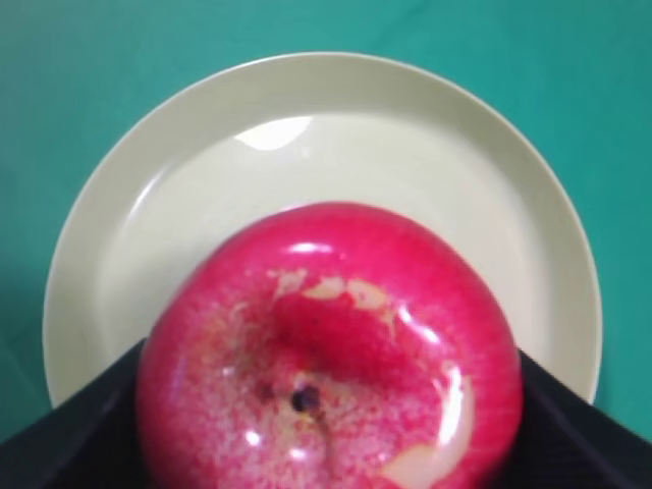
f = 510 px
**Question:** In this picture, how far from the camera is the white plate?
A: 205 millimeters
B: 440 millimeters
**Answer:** A: 205 millimeters

